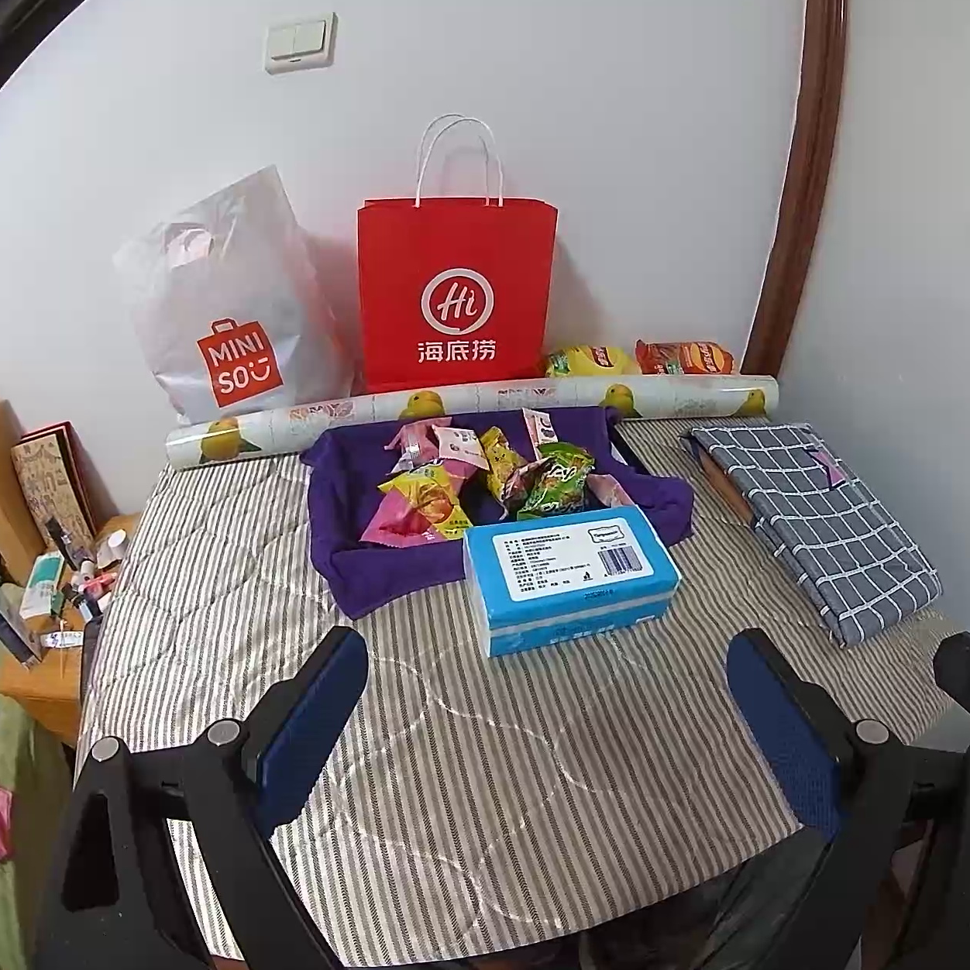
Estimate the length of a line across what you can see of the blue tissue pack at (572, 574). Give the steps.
Physical size ≈ 9.9 cm
Edges: (560, 516), (585, 636)
Size in the image = √((585 - 560)² + (636 - 516)²) = 123 px
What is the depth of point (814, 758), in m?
0.07
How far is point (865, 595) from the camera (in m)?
0.41
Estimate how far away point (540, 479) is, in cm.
43.9
